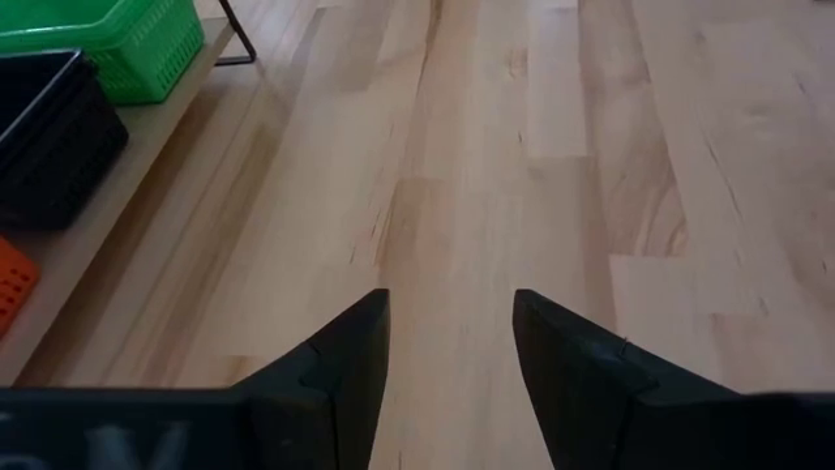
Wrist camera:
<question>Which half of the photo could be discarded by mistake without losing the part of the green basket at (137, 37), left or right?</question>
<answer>Right</answer>
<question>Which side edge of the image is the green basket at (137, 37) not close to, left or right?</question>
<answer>Right</answer>
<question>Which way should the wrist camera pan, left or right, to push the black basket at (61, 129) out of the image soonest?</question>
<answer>Right</answer>
